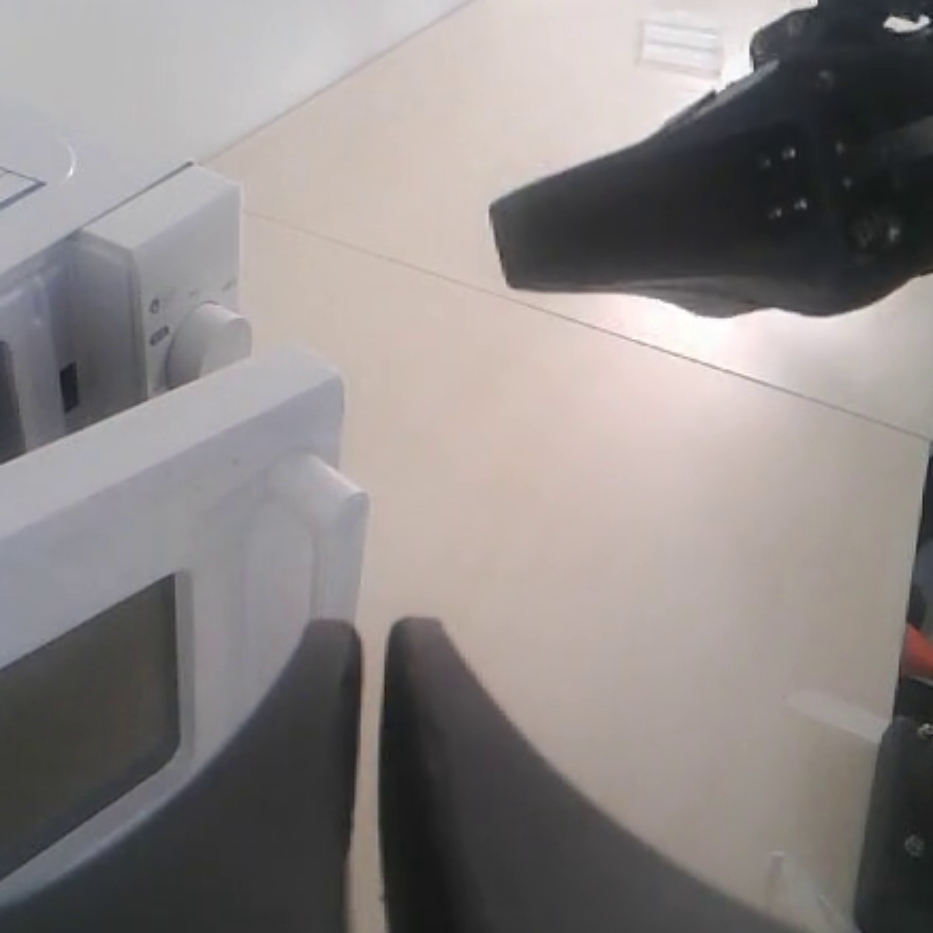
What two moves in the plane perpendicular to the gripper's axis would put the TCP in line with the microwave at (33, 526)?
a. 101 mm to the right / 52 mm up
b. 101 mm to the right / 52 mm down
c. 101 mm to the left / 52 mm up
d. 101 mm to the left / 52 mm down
d
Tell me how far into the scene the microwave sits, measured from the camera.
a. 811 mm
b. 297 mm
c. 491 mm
b
